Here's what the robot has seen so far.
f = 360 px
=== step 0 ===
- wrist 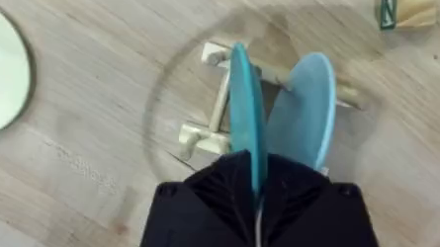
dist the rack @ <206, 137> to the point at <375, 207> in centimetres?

Approx. 16.3 cm

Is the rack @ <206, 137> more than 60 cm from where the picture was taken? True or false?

False

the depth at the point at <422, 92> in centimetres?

Approx. 28.9 cm

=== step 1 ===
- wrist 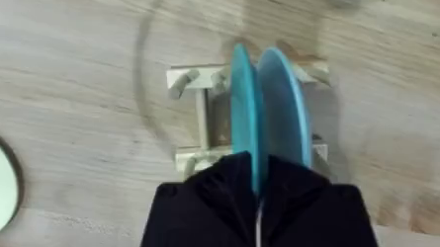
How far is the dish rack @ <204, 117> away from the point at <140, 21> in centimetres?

Approx. 8.8 cm

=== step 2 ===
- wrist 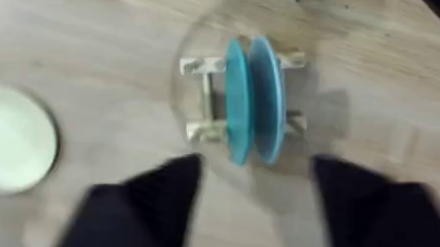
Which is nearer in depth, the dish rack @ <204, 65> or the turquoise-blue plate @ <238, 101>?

The turquoise-blue plate

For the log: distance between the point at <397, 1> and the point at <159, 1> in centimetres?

Approx. 24.4 cm

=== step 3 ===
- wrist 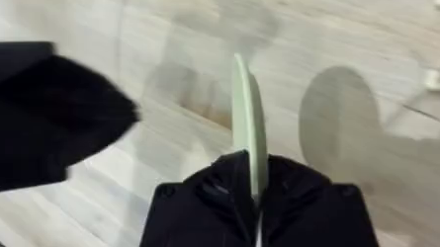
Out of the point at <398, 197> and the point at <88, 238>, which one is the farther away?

The point at <88, 238>

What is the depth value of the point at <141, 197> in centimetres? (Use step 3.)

Approx. 48.1 cm

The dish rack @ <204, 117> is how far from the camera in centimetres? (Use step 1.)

Approx. 30.1 cm

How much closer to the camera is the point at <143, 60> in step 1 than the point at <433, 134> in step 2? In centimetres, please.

9.4 cm

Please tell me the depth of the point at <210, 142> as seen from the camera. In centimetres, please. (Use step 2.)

Approx. 39.7 cm

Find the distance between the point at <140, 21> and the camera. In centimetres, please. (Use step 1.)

Approx. 28.7 cm

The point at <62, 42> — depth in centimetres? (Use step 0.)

Approx. 30.3 cm

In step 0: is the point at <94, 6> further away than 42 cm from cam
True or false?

False

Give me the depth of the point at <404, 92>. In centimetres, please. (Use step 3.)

Approx. 31.1 cm

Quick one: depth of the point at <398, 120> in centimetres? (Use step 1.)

Approx. 30.2 cm

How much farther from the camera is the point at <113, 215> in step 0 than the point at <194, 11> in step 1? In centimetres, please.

4.4 cm

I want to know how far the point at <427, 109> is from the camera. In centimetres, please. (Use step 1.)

Approx. 29.9 cm

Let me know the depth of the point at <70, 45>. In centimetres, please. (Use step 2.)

Approx. 38.3 cm

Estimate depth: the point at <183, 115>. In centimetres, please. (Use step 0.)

Approx. 30.7 cm

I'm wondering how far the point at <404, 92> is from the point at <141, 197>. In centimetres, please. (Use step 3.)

Approx. 33.9 cm

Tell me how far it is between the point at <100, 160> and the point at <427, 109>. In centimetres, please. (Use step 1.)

Approx. 28.4 cm

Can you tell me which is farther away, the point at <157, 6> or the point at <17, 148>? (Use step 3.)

The point at <157, 6>

